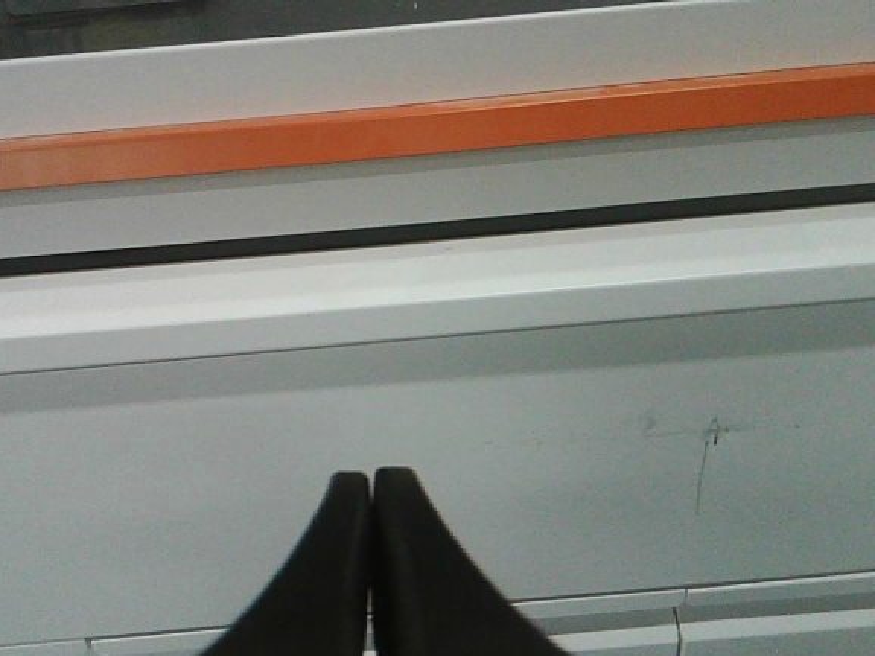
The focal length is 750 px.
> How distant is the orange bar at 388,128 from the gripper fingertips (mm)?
approx. 271mm
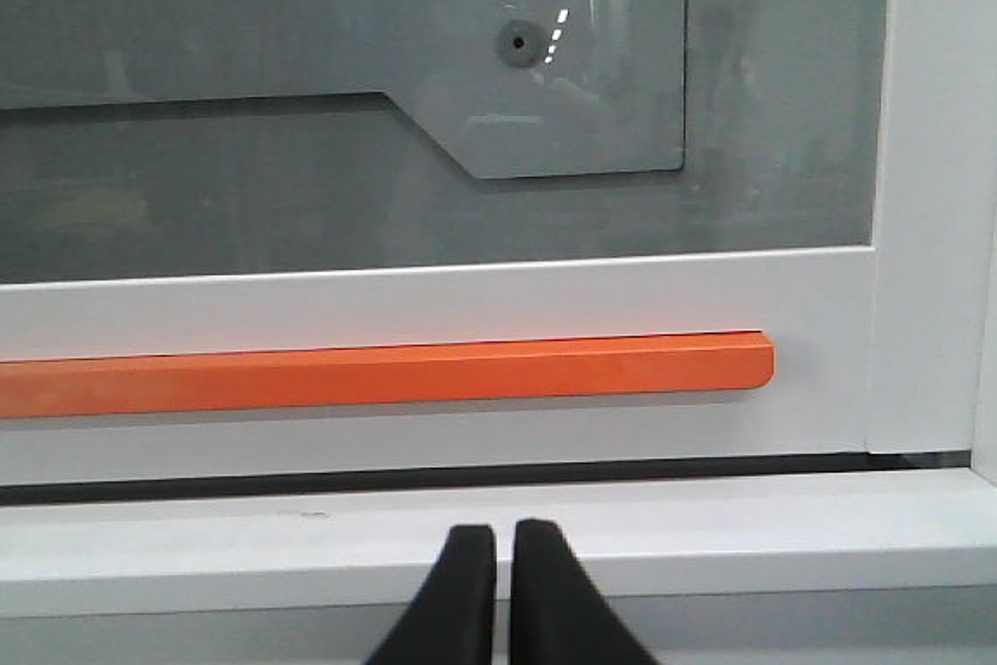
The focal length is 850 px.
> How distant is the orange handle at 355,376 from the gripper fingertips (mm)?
approx. 298mm
